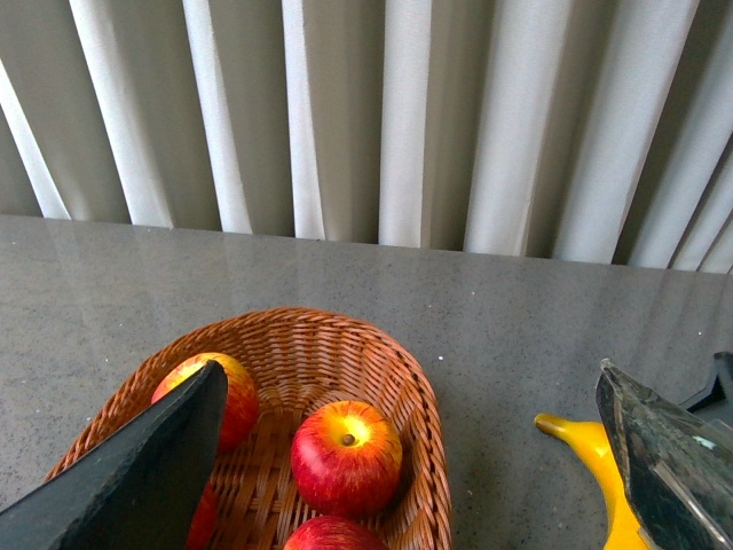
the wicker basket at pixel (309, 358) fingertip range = 32.8 cm
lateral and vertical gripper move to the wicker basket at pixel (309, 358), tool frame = left by 6.0 cm, then down by 20.2 cm
